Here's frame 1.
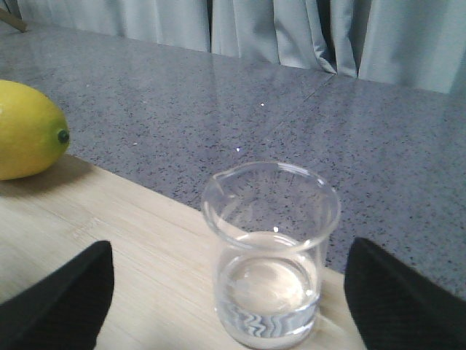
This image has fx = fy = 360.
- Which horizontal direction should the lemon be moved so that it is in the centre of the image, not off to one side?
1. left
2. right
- 2.
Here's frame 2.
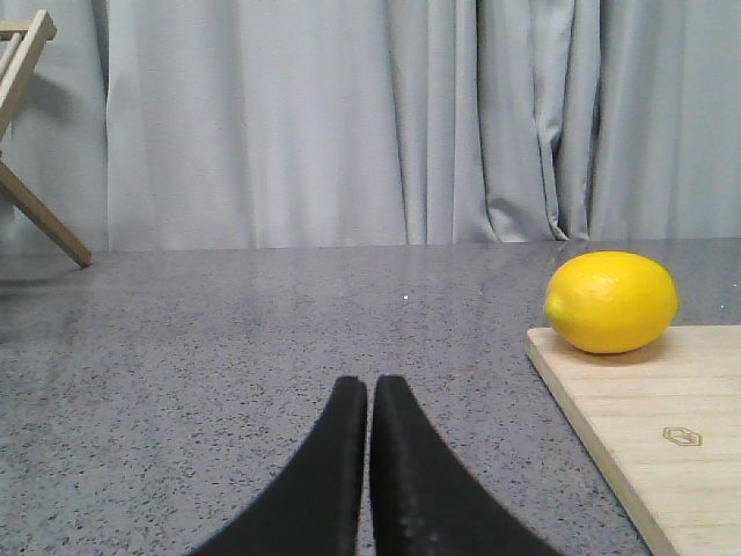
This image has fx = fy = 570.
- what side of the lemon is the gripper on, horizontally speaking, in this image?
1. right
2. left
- 2.
